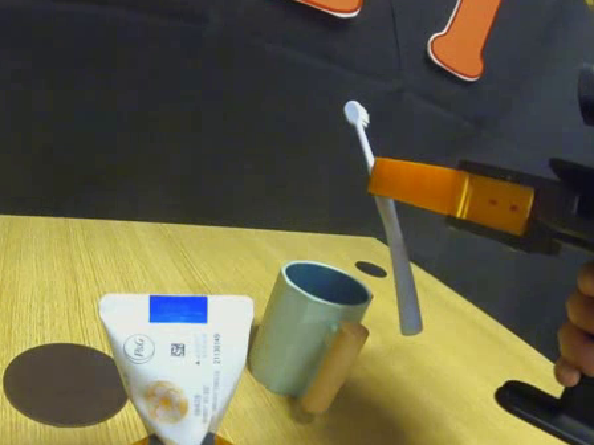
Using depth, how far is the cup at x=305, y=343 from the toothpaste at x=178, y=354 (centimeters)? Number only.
25.0
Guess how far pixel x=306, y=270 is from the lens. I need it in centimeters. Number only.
40.6
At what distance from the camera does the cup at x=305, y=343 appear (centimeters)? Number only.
35.4
